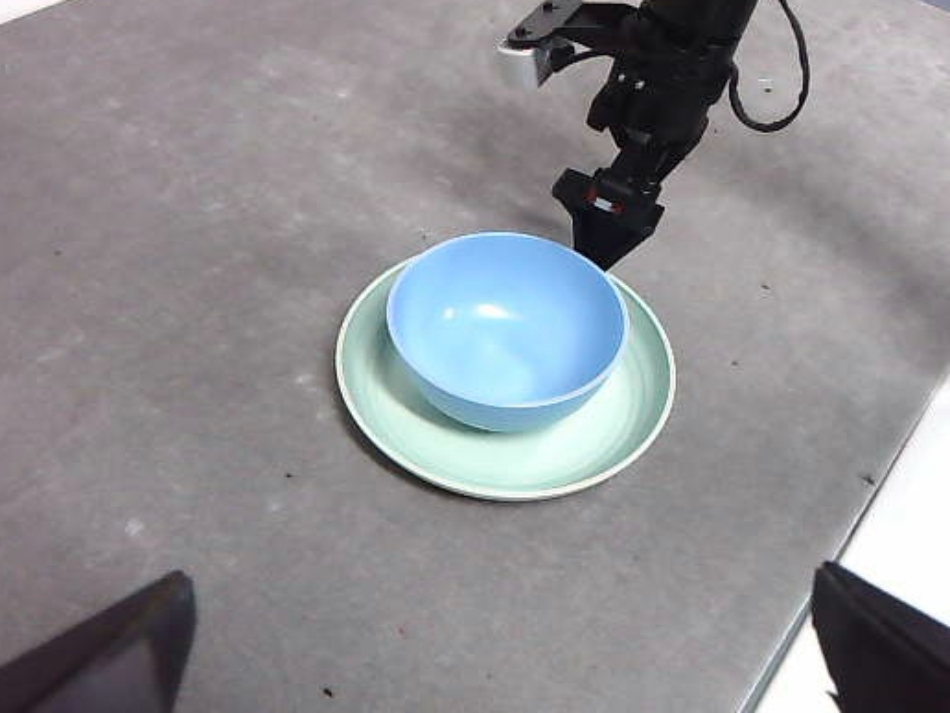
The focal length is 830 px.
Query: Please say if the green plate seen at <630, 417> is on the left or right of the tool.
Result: right
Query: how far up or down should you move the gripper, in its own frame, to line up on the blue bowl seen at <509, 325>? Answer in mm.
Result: 76 millimeters down
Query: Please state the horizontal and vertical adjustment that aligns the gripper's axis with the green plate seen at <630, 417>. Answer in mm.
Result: 71 millimeters to the right; 115 millimeters down
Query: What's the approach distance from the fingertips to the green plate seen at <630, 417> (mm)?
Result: around 347 millimeters
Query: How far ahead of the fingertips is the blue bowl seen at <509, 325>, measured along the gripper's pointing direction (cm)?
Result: around 40.5 centimeters
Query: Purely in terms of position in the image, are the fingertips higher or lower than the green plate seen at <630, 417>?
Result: lower
